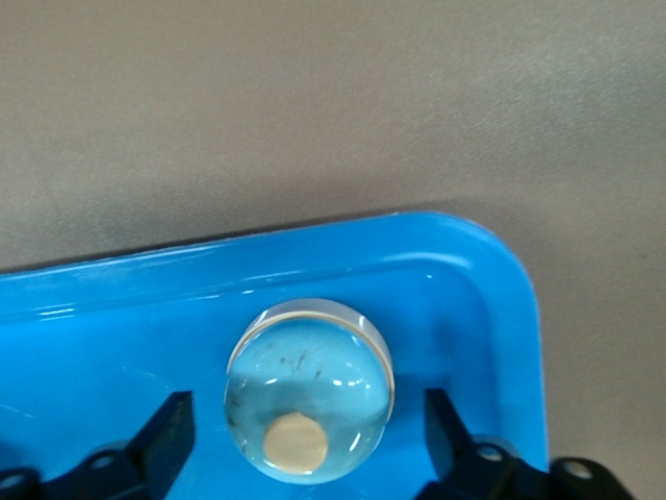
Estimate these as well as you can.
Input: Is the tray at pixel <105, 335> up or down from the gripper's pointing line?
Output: up
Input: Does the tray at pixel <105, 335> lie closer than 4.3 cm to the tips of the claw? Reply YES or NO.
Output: NO
